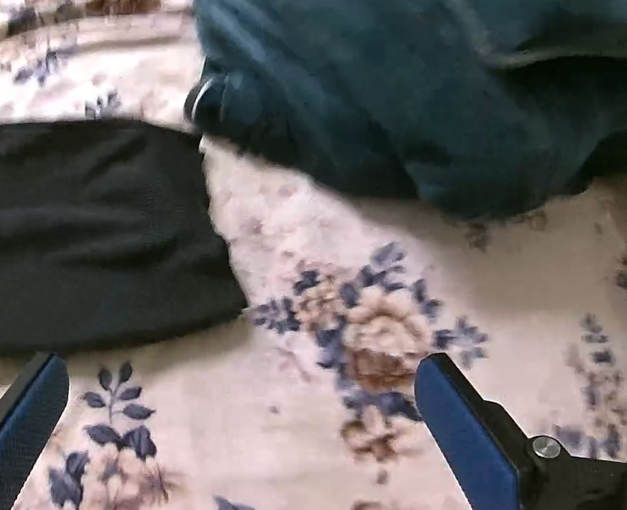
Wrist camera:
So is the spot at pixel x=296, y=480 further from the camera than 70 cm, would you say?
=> no
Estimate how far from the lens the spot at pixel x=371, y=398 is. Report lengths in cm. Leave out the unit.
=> 41.3
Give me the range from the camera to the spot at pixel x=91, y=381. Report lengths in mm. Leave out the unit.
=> 351
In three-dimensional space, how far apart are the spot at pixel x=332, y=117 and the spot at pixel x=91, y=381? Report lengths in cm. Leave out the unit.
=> 38.4
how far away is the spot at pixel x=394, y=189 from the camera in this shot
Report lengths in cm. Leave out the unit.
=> 50.7
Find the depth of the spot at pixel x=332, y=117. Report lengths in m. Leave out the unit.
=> 0.470
